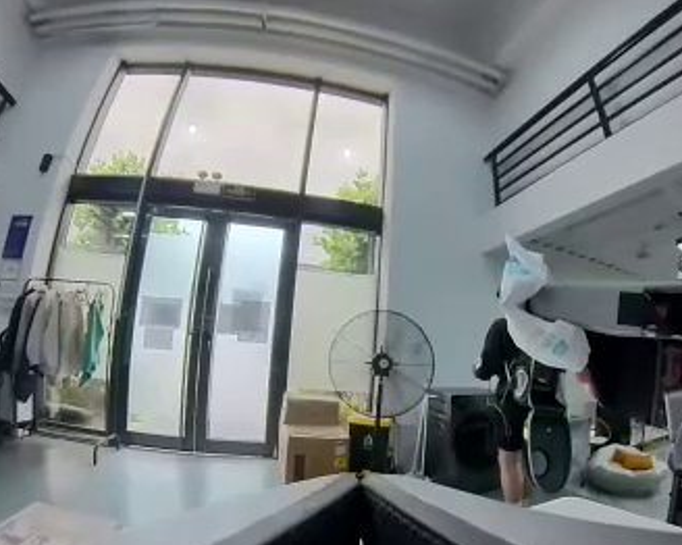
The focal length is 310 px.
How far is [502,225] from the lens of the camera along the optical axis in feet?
11.075

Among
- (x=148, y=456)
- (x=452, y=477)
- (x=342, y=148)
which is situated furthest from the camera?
(x=342, y=148)

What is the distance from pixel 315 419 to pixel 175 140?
343.5 cm

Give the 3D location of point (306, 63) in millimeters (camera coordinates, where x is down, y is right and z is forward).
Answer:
(-2686, -451, 3753)

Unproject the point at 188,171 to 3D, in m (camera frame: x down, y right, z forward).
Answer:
(-1.162, -1.704, 3.360)

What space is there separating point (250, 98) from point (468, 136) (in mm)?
2852

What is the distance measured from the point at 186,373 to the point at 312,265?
5.667ft

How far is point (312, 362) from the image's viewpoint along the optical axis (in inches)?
123.99

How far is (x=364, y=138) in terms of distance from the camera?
3951 millimetres

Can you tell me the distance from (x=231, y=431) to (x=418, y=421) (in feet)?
6.167

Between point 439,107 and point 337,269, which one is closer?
point 337,269

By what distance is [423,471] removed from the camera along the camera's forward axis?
2375 mm

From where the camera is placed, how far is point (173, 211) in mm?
3219

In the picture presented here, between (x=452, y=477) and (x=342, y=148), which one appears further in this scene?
(x=342, y=148)

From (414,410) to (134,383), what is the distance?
9.300 feet

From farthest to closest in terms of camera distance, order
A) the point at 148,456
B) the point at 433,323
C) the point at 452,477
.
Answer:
the point at 433,323 > the point at 148,456 > the point at 452,477

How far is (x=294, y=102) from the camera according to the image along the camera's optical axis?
3.865m

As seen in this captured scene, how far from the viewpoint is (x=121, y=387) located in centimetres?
267.6

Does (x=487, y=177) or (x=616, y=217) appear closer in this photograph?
(x=616, y=217)

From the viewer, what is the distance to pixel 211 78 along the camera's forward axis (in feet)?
12.295

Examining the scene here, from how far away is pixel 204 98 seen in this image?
11.966ft

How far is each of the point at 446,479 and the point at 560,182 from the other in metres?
2.868

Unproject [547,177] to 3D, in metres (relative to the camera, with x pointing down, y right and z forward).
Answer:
(-0.985, 1.993, 2.724)
